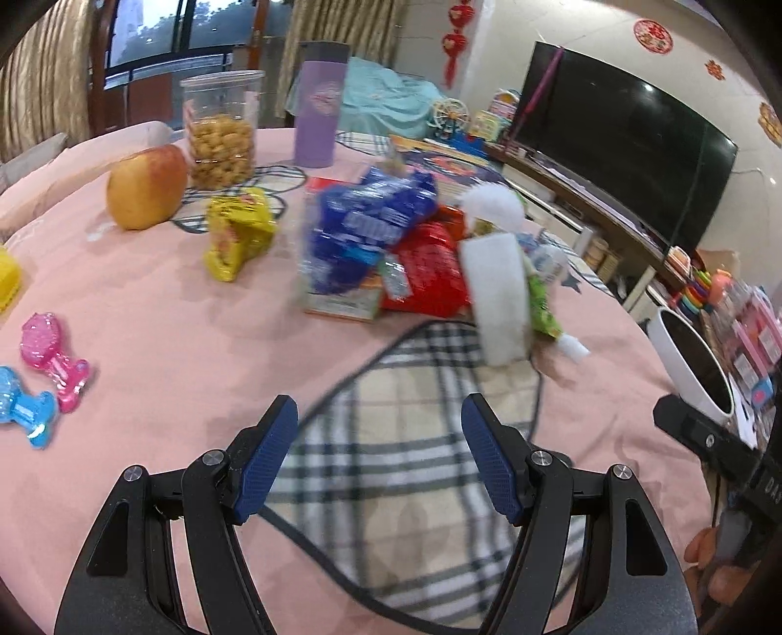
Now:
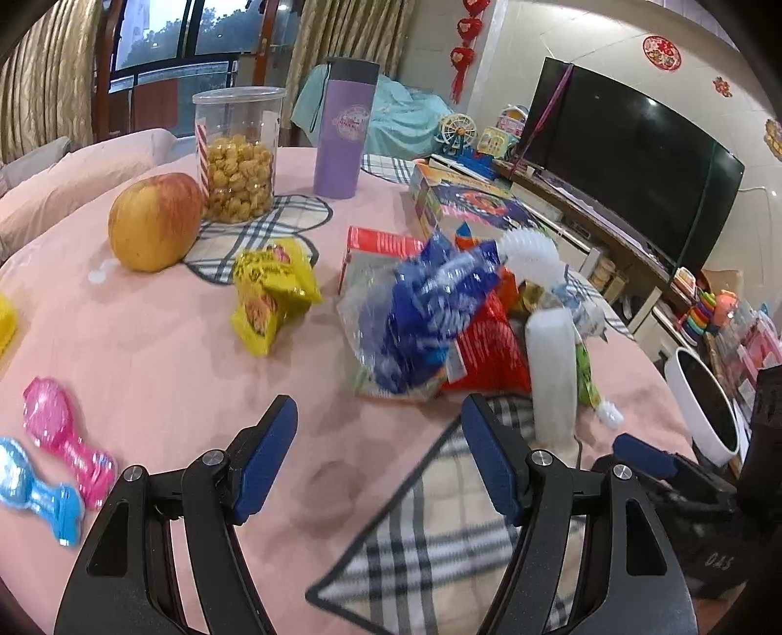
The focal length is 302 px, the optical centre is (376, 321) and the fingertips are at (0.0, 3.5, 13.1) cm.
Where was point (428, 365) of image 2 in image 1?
[352, 262]
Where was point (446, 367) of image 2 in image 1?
[385, 282]
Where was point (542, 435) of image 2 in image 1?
[488, 354]
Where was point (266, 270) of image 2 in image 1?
[232, 208]
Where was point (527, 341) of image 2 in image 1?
[463, 256]
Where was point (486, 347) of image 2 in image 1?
[431, 271]
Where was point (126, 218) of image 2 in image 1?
[120, 182]
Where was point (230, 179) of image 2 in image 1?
[214, 151]
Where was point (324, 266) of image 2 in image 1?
[291, 217]
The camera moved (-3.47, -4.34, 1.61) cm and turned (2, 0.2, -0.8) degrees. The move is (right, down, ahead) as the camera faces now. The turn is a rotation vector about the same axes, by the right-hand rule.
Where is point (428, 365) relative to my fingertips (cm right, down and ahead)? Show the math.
Same point in image 1: (352, 262)
Lens distortion: small
With the camera's turn undone = (352, 262) rotated by (-2, -0.2, 0.8) degrees = (352, 273)
Parallax in y = 273 - 365 = -92 px
Pixels from centre = 273 - 321 = -48 px
Depth = (focal length · move down - pixels from centre · move ahead) / parallax = (302 · (-4.34) - (-48) · 1.61) / (-92) = (-1310.68 - (-77.28)) / (-92) = -1233.4 / (-92) = 13.4 cm
Right of the camera = (x - centre x) · depth / focal length = (428 - 376) · 13.4 / 302 = 2.3 cm
Down from the camera = (y - centre y) · depth / focal length = (365 - 321) · 13.4 / 302 = 2.0 cm
From the fingertips = (right, down, depth) - fingertips = (2.3, 2.0, 13.4) - (0.0, 3.5, 13.1) = (2.3, -1.5, 0.3) cm
Would the fingertips close on that exact spot? maybe
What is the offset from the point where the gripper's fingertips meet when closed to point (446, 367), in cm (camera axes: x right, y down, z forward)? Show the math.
Same point in image 1: (385, 282)
Lens distortion: small
With the camera's turn undone = (385, 282) rotated by (-2, -0.2, 0.8) degrees = (384, 293)
Parallax in y = 293 - 367 = -74 px
Pixels from centre = 293 - 321 = -28 px
Depth = (focal length · move down - pixels from centre · move ahead) / parallax = (302 · (-4.34) - (-28) · 1.61) / (-74) = (-1310.68 - (-45.08)) / (-74) = -1265.6 / (-74) = 17.1 cm
Right of the camera ≈ 4.1 cm
Down from the camera ≈ 2.6 cm
From the fingertips = (right, down, depth) - fingertips = (4.1, 2.6, 17.1) - (0.0, 3.5, 13.1) = (4.1, -0.9, 4.0) cm
Would the fingertips close on that exact spot? no
